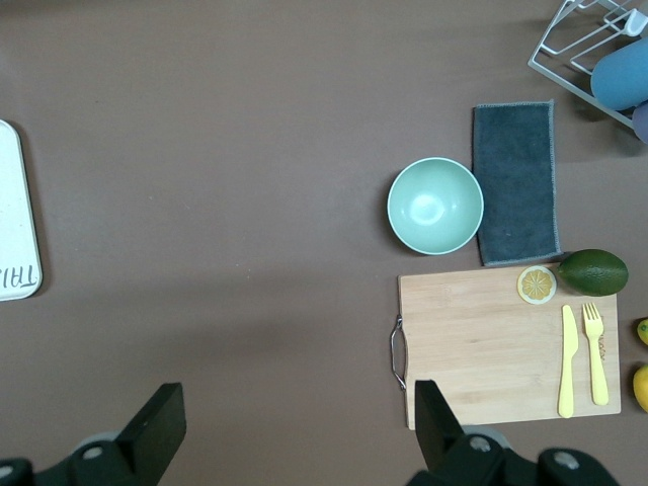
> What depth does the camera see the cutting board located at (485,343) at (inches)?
~23.0 in
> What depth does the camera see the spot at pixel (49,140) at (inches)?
~22.5 in
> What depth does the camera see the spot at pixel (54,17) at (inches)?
~22.3 in
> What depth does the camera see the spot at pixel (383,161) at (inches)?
~23.0 in
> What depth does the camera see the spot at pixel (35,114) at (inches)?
~22.5 in
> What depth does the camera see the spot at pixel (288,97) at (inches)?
~22.7 in
